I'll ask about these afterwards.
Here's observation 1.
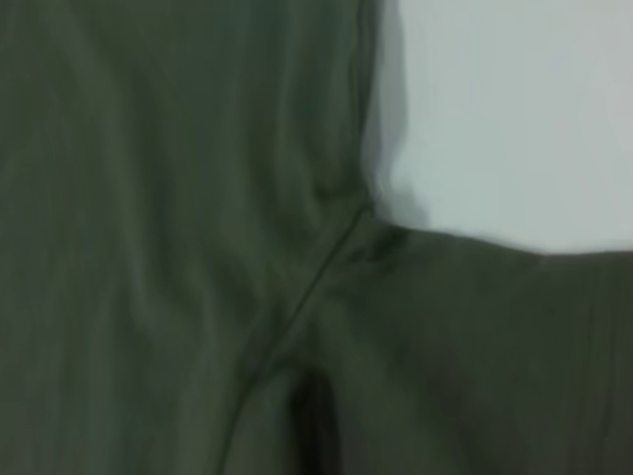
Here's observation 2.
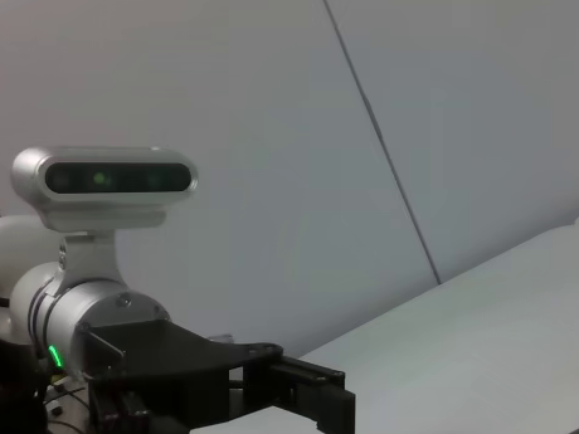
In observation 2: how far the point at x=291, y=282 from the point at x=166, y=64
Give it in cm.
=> 27.2 cm.
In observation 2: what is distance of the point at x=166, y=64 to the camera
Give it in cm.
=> 81.7 cm.
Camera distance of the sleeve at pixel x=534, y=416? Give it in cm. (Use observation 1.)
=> 24.3 cm.
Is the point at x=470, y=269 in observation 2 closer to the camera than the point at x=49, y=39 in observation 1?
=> No.
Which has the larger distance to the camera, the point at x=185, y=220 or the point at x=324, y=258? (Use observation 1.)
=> The point at x=185, y=220.
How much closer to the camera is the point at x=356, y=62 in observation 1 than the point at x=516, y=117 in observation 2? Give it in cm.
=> 55.9 cm.
